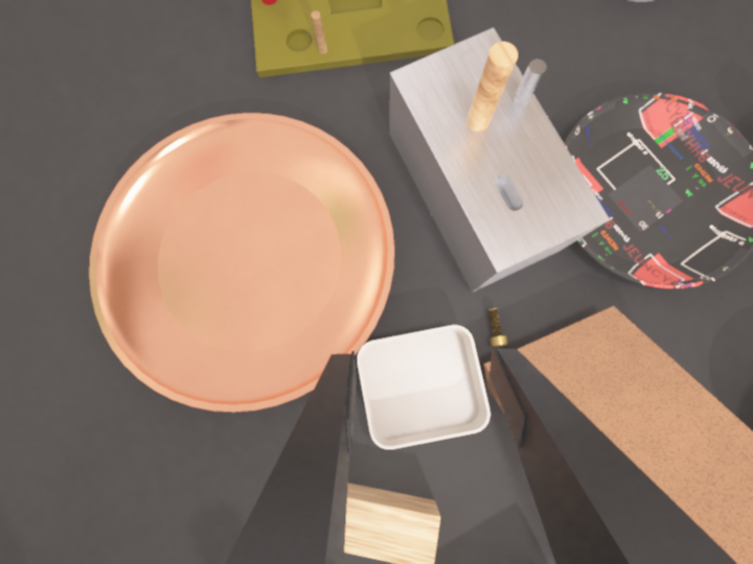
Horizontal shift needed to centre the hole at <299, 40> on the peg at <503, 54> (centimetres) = 18.0
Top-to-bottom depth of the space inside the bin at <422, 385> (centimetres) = 2.7
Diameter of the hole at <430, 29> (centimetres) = 2.4
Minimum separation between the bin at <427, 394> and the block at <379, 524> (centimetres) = 3.4
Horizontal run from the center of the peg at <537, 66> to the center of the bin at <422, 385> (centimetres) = 19.3
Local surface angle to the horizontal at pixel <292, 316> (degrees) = 0
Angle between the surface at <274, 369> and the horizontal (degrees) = 21
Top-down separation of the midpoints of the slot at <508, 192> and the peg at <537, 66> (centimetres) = 6.3
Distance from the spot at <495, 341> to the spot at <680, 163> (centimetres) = 21.3
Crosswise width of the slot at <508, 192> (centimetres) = 1.0
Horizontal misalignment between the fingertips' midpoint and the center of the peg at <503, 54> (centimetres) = 15.9
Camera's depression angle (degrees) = 80
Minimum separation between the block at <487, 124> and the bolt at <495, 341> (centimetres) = 1.7
